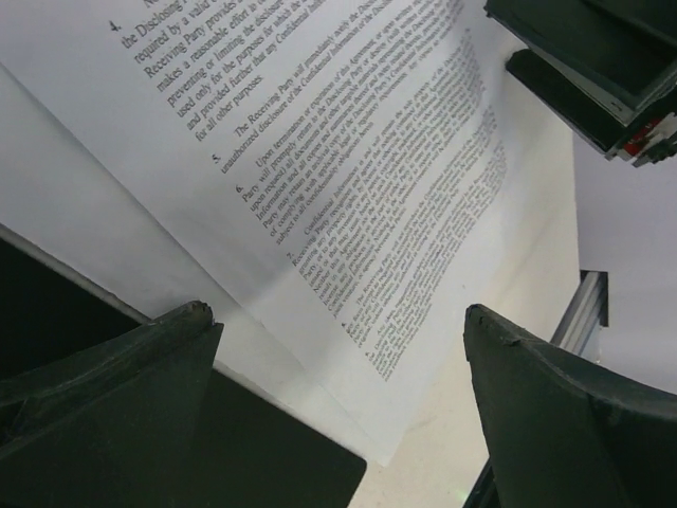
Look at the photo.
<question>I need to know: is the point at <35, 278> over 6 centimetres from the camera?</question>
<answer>yes</answer>
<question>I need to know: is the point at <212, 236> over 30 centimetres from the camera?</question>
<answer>no</answer>
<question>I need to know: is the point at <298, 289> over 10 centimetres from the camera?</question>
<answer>yes</answer>
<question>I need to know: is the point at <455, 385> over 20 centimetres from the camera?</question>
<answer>yes</answer>
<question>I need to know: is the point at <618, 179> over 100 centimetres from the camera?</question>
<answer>no</answer>
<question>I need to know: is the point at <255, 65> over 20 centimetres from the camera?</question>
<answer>no</answer>
